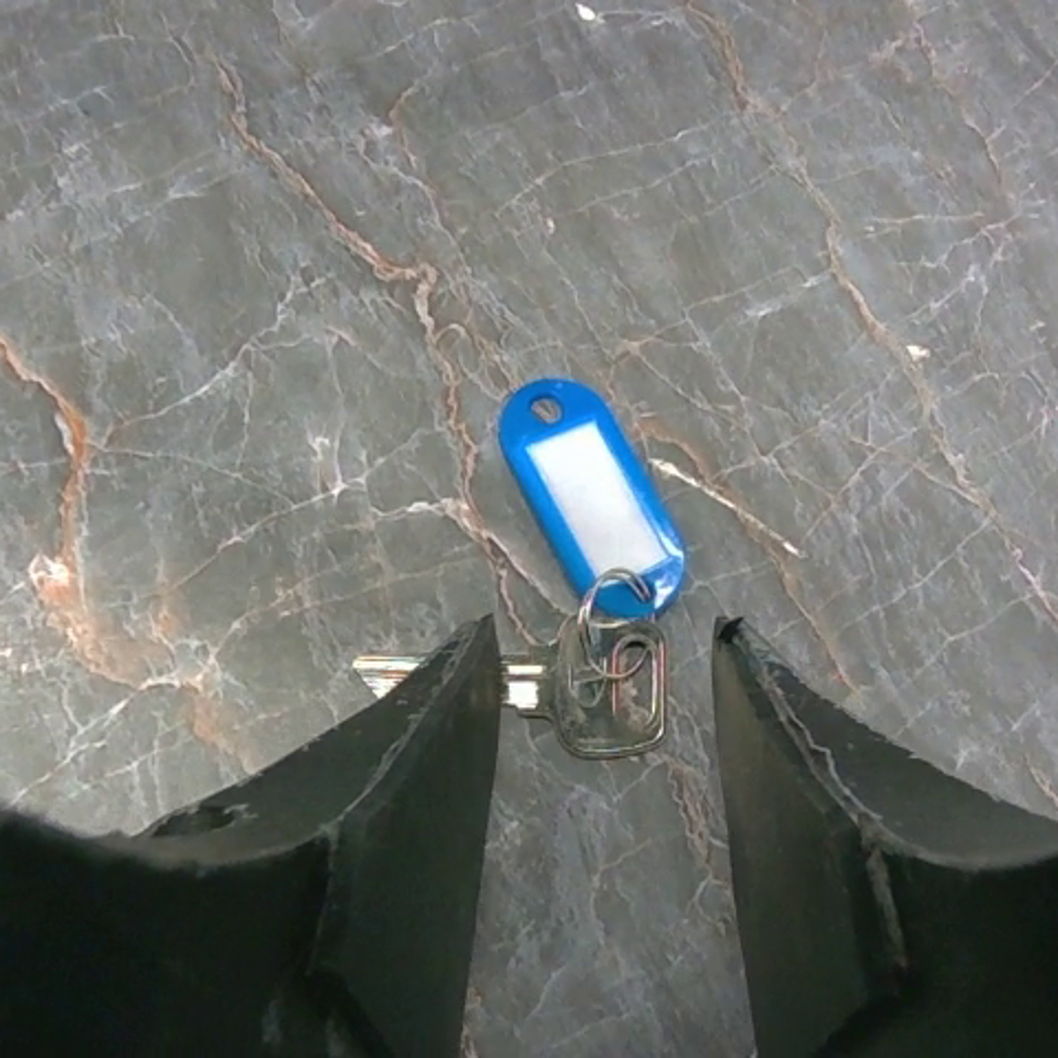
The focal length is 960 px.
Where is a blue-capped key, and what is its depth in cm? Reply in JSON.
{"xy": [583, 479], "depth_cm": 17.0}
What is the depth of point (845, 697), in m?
0.175
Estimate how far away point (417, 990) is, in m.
0.084
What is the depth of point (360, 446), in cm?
16.9
